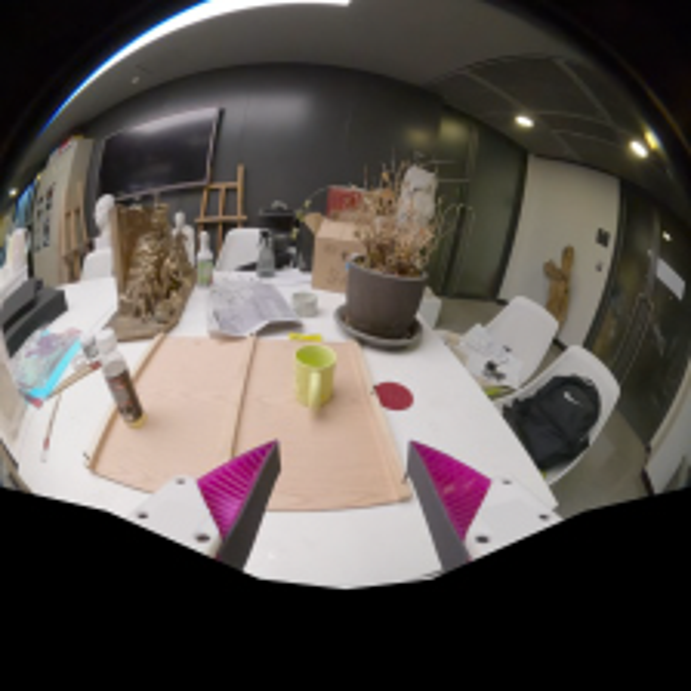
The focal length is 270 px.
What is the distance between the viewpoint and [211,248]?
2350mm

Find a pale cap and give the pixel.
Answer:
[115,368]

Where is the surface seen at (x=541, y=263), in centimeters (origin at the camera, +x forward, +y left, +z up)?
(295.8, -276.4, 114.3)

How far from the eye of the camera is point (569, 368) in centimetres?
88.8

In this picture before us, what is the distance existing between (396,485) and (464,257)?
3606 millimetres

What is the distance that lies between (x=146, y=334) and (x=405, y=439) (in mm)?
711

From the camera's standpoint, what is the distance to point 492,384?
111.7cm

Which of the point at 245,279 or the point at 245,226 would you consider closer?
the point at 245,279

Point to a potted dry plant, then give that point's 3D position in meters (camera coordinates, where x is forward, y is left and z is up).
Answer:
(390,266), at (0.699, -0.115, 0.207)

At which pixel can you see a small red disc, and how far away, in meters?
(393, 396), 0.575 meters

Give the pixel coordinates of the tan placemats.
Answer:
[232,417]

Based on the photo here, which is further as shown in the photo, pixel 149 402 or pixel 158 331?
pixel 158 331

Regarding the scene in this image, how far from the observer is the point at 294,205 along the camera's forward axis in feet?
7.71

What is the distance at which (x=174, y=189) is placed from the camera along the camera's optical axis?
6.220ft

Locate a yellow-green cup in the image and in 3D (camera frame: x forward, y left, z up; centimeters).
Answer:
(316,371), at (46.6, 5.4, -4.8)

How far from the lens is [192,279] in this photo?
95.1 centimetres

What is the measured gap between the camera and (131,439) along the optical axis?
34.4cm

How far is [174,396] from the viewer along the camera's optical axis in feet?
1.53

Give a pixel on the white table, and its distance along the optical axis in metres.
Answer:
[464,417], 0.542 metres

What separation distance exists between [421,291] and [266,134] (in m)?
2.41

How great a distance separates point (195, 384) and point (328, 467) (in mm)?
334

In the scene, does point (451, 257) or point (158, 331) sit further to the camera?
point (451, 257)

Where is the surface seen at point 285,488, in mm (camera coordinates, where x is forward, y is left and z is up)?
(354, 93, -217)
